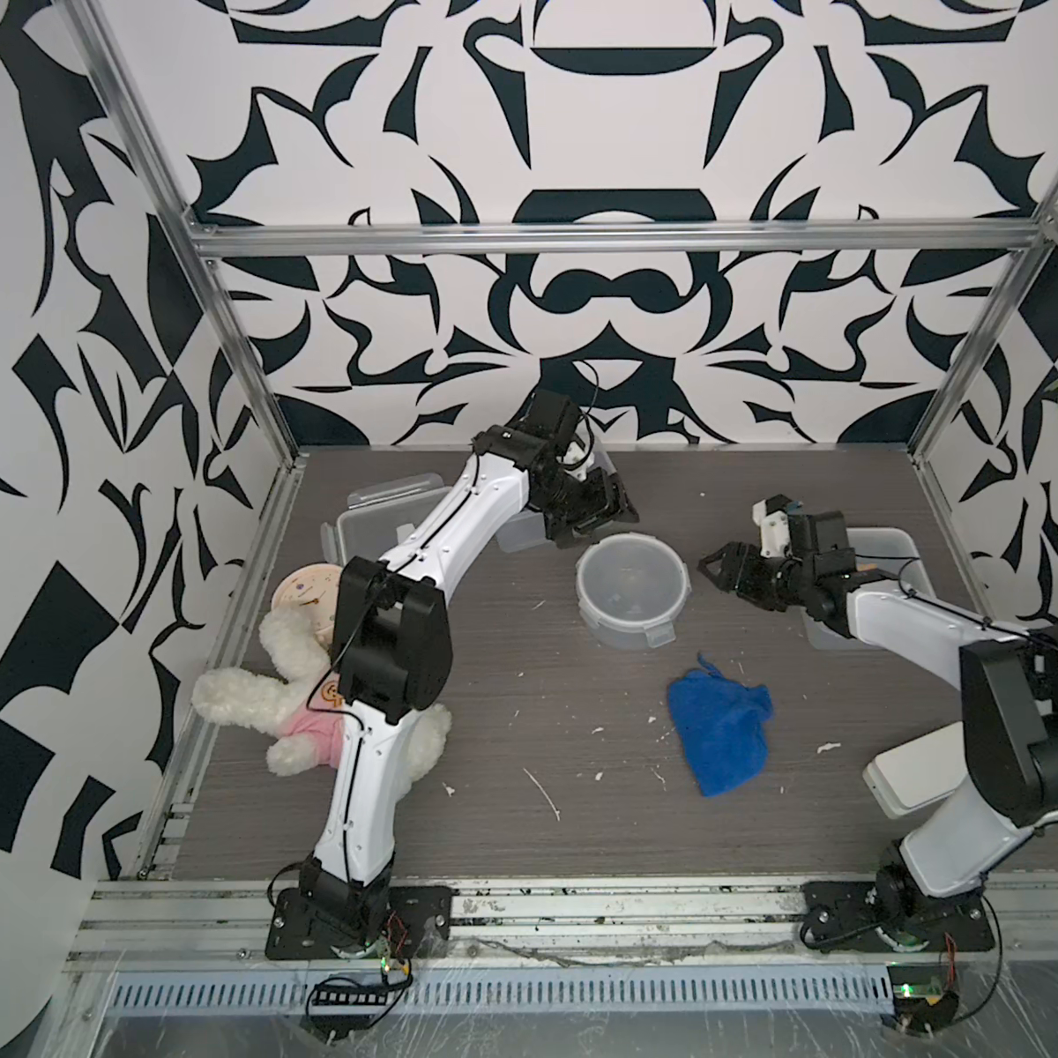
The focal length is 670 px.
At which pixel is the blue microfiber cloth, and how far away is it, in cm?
(723, 720), 85.9 cm
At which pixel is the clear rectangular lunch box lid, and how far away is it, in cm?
(368, 511), 113.0 cm
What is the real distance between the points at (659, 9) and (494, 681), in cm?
85.3
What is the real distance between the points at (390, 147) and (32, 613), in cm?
68.0
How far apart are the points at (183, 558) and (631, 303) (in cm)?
76.7
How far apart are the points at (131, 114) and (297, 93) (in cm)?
20.1
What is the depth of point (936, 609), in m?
0.600
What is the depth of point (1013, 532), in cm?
102.1
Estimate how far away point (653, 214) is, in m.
0.940
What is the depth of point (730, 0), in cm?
74.7
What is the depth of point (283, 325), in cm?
107.0
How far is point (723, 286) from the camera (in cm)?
103.0
